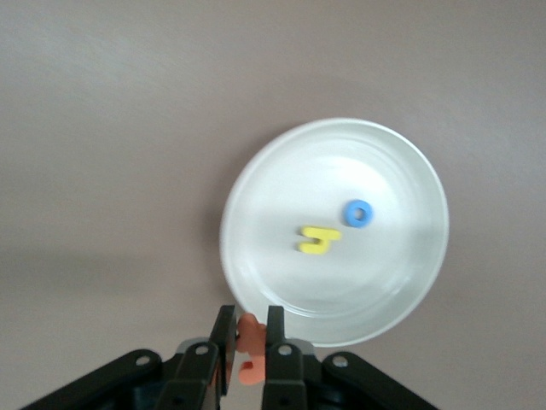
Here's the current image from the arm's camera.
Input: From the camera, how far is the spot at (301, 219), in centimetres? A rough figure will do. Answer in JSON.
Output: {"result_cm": 29}
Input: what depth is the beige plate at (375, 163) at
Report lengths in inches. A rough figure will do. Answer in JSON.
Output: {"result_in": 11}
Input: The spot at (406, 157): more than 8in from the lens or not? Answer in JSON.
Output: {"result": true}
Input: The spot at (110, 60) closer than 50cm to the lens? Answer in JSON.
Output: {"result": true}
